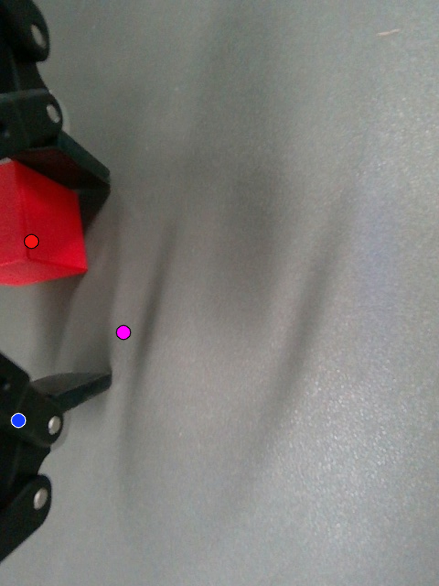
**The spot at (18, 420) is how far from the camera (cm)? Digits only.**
8.8

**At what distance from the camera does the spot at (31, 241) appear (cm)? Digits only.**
11.5

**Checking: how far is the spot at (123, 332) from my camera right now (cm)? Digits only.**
14.5

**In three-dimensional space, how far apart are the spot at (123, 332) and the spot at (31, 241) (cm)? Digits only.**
5.0

